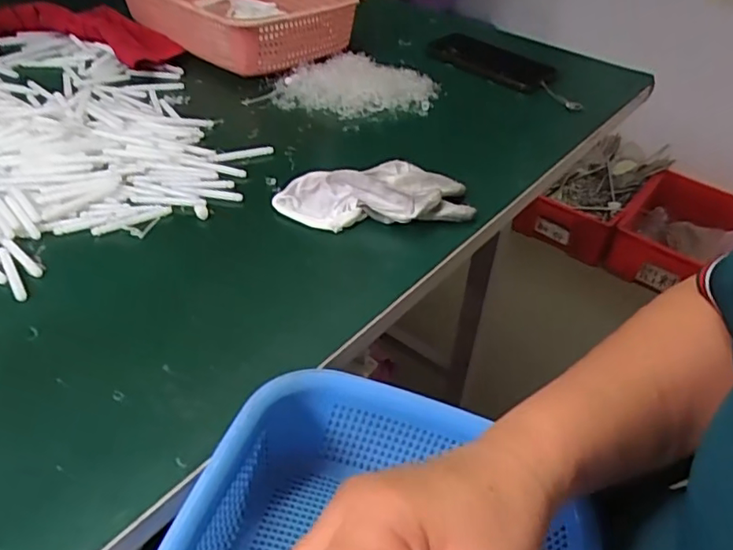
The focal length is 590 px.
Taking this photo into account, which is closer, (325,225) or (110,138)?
(325,225)

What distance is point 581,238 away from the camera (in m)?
1.481

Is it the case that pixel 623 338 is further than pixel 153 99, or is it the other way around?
pixel 153 99

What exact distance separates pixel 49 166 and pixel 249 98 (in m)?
0.206

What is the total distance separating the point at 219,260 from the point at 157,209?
76mm

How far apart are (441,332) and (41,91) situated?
736 mm

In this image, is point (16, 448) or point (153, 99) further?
point (153, 99)

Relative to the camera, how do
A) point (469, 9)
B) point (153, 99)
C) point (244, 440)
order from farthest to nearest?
1. point (469, 9)
2. point (153, 99)
3. point (244, 440)

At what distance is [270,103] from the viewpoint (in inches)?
24.20

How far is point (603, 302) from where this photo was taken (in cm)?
155.4

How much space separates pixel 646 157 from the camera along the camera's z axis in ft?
5.297

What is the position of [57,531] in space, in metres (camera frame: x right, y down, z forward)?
(-0.146, 0.121, 0.288)

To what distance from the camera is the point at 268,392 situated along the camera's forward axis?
0.335 metres

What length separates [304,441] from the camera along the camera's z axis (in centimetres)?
37.7

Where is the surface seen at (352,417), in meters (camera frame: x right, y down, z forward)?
(-0.008, 0.088, 0.363)

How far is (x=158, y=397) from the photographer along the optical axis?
0.346 m

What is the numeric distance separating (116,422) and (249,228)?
0.608ft

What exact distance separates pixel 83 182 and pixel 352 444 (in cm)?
30.4

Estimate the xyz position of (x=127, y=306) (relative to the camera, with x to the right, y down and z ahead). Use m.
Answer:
(-0.159, 0.021, 0.403)

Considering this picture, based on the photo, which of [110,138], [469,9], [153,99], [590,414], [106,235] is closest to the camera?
[590,414]

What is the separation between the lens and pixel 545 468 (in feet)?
0.778

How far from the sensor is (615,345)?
32.4 centimetres

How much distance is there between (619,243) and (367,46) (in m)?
0.993
